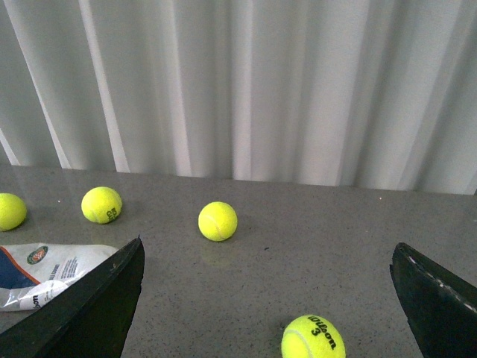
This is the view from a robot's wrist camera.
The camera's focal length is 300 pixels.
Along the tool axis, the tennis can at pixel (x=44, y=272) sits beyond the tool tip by 20 cm.
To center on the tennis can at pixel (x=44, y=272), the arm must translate left.
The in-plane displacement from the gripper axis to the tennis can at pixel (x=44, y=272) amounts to 27 cm left and 23 cm down.
